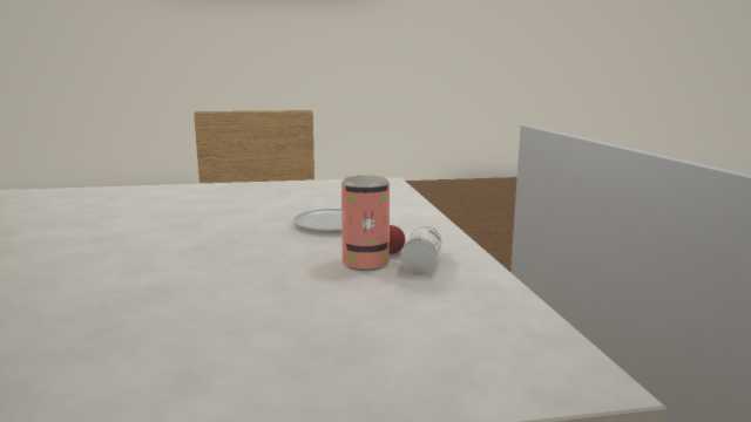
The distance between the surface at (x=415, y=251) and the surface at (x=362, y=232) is 76 millimeters.
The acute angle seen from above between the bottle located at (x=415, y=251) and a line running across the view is 77°.
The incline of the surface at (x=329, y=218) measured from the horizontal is 2°.
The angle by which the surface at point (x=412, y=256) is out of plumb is 0°.
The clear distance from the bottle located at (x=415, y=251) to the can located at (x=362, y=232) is 22 millimeters.
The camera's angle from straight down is 76°.
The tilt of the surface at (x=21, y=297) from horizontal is 0°.
